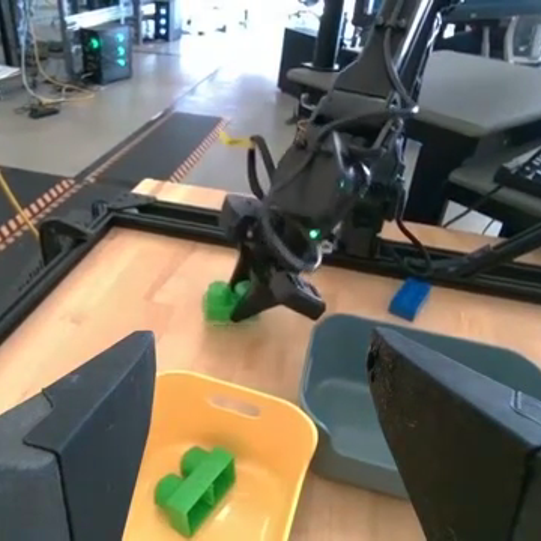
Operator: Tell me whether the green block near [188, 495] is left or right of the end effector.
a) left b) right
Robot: a
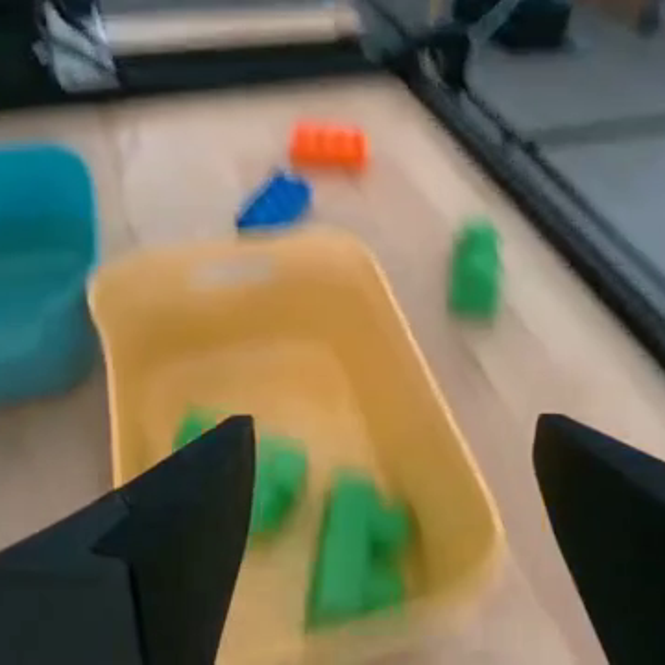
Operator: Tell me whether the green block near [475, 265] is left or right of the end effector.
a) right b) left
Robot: a
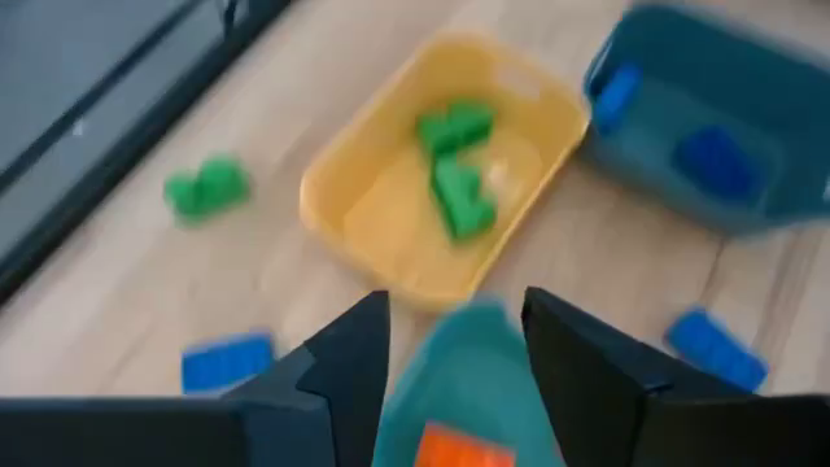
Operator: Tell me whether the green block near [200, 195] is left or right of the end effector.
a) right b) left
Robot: b
